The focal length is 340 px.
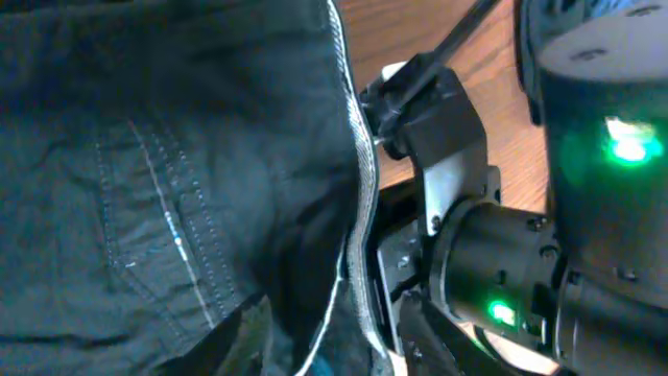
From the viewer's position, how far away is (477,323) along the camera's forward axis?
5.68 inches

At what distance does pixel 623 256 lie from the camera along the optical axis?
0.260 feet

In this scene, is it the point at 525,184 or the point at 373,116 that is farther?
the point at 525,184

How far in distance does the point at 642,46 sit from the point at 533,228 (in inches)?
3.06

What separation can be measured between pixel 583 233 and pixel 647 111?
0.04 m

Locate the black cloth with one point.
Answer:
(157,157)

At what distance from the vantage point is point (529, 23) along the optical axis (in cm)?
32.1

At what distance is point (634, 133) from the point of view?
6.4 centimetres

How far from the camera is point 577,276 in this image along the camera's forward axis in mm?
114

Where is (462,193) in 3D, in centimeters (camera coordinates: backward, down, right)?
(-16.1, 0.2, 6.0)

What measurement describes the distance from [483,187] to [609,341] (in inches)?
3.31

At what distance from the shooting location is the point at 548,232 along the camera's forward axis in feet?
0.42

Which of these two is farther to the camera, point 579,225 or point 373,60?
point 373,60

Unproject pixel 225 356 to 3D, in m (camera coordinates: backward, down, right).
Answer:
(-0.060, 0.030, -0.020)

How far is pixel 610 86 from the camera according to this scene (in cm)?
6.4

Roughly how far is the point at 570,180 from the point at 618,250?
2.0 cm

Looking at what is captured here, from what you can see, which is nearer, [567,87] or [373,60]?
[567,87]

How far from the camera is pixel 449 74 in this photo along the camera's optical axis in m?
0.16
